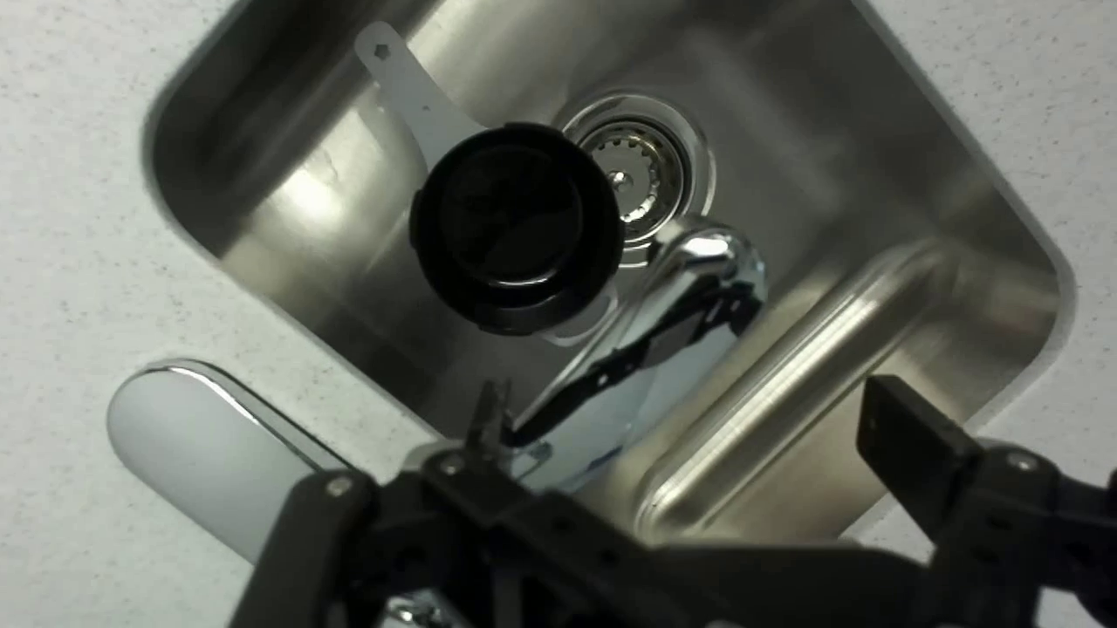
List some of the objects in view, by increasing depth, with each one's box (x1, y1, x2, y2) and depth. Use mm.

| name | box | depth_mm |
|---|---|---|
| white plastic spatula | [354, 22, 487, 171] | 337 |
| black round lid | [410, 124, 623, 335] | 357 |
| stainless steel sink | [148, 0, 1061, 543] | 433 |
| metal sink drain strainer | [564, 94, 714, 268] | 439 |

